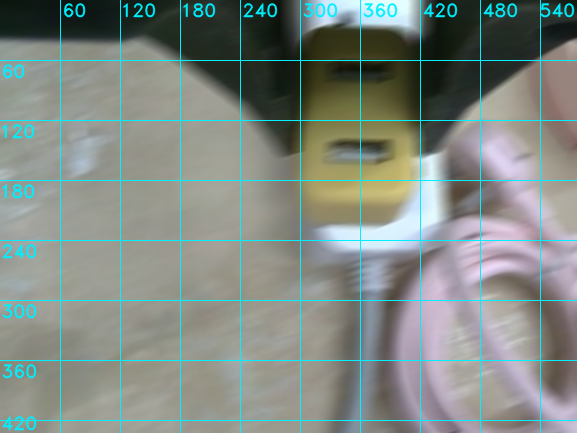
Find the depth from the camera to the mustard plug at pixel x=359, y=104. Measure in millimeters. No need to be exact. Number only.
126

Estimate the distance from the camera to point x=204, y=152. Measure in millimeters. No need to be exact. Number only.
237

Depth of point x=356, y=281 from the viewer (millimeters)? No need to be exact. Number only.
230

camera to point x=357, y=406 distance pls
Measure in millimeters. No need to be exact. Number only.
220

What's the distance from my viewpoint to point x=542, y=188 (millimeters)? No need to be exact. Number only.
258

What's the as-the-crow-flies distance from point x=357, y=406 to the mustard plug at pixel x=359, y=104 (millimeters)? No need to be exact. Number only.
135

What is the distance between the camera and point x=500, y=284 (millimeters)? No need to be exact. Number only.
243

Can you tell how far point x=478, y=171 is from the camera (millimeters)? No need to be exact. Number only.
226

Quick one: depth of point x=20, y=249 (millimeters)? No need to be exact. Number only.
218

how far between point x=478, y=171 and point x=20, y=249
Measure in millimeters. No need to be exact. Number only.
173

